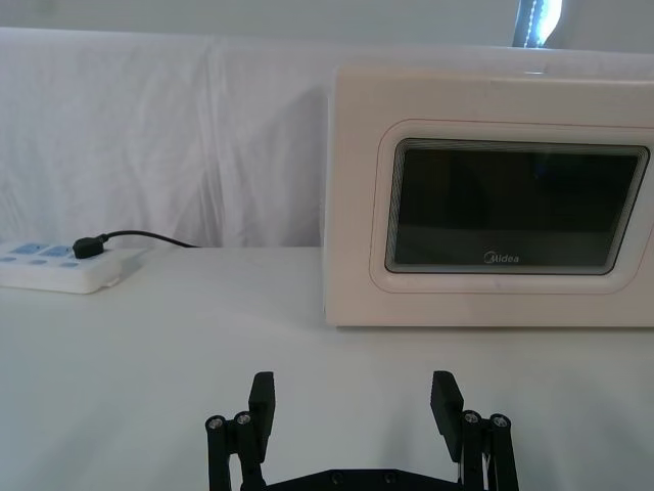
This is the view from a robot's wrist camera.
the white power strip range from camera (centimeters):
47
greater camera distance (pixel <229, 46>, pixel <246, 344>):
pixel <229, 46>
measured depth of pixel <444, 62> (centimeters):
62
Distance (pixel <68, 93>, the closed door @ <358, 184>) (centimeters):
49
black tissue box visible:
No.
